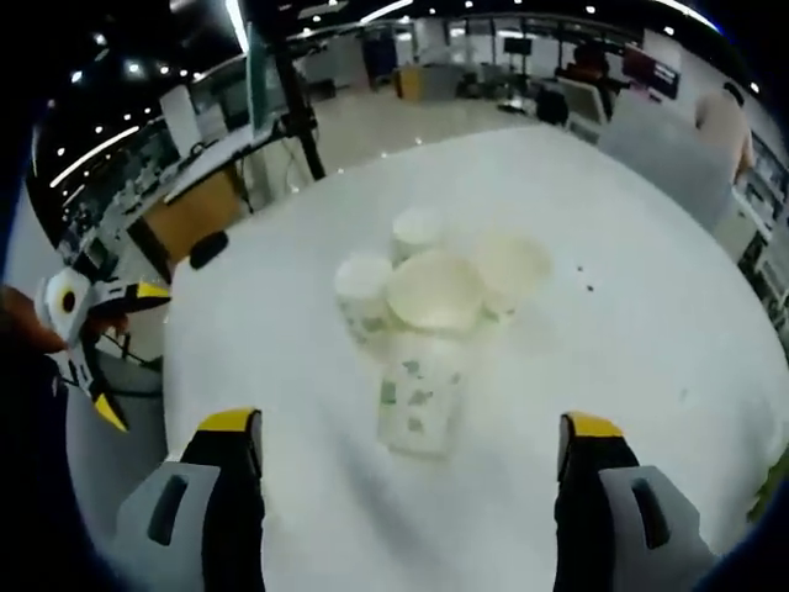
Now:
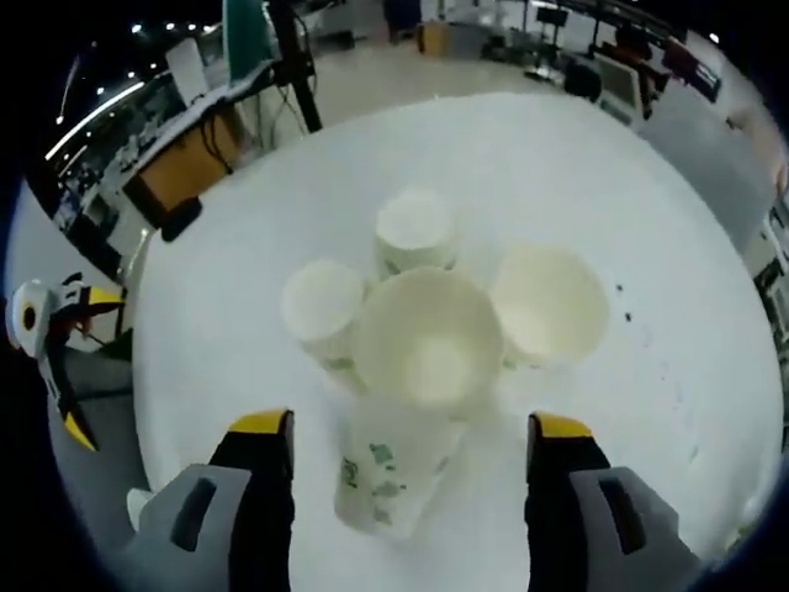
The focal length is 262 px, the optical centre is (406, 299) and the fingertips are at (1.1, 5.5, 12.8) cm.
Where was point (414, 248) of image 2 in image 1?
[419, 243]
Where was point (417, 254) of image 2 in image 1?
[421, 246]
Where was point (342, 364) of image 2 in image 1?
[378, 325]
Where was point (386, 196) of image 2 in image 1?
[393, 215]
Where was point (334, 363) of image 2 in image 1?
[372, 324]
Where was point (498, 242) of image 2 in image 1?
[479, 237]
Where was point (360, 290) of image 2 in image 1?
[390, 267]
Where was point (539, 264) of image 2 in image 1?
[500, 243]
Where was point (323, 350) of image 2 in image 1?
[366, 310]
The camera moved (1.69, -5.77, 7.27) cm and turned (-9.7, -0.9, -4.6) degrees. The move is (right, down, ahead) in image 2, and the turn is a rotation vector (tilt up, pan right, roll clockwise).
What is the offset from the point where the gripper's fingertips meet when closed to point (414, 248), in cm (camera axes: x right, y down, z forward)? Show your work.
Same point in image 1: (419, 243)
Lens distortion: small
Corrected for the turn = (419, 243) rotated by (9.7, 0.9, 4.6) degrees = (430, 196)
Shift in y = 196 - 248 = -52 px
Pixels from centre = 196 - 299 = -103 px
Depth = (focal length × move down - pixels from centre × move ahead) / shift = (262 × (-5.77) - (-103) × 7.27) / (-52) = (-1511.74 - (-748.81)) / (-52) = -762.93 / (-52) = 14.7 cm
Right of the camera = (x - centre x) × depth / focal length = (414 - 406) × 14.7 / 262 = 0.4 cm
Down from the camera = (y - centre y) × depth / focal length = (248 - 299) × 14.7 / 262 = -2.9 cm
From the fingertips = (right, down, depth) - fingertips = (0.4, -2.9, 14.7) - (1.1, 5.5, 12.8) = (-0.7, -8.4, 1.9) cm
If I closed now, would that point be between the fingertips? no
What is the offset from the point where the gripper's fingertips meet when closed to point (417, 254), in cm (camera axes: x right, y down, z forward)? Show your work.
Same point in image 1: (421, 246)
Lens distortion: small
Corrected for the turn = (421, 246) rotated by (9.7, 0.9, 4.6) degrees = (432, 199)
Shift in y = 199 - 254 = -55 px
Pixels from centre = 199 - 299 = -100 px
Depth = (focal length × move down - pixels from centre × move ahead) / shift = (262 × (-5.77) - (-100) × 7.27) / (-55) = (-1511.74 - (-727)) / (-55) = -784.74 / (-55) = 14.3 cm
Right of the camera = (x - centre x) × depth / focal length = (417 - 406) × 14.3 / 262 = 0.6 cm
Down from the camera = (y - centre y) × depth / focal length = (254 - 299) × 14.3 / 262 = -2.5 cm
From the fingertips = (right, down, depth) - fingertips = (0.6, -2.5, 14.3) - (1.1, 5.5, 12.8) = (-0.5, -8.0, 1.5) cm
If I closed now, would that point be between the fingertips? no
